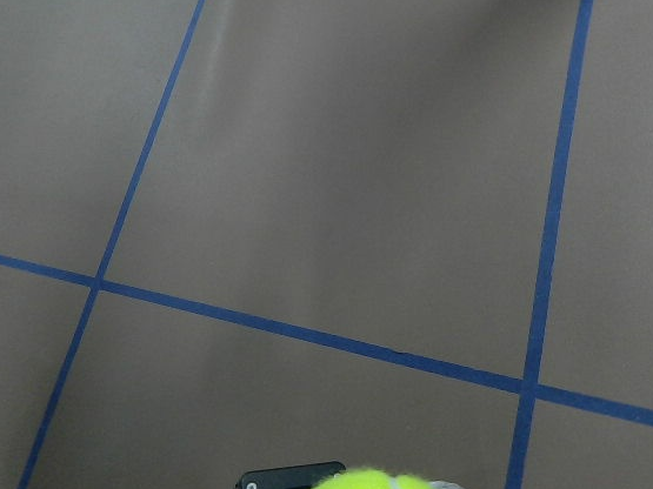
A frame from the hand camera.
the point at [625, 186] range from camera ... 15.5in
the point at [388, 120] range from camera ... 18.7in
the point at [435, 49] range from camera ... 18.9in
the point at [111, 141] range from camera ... 23.0in
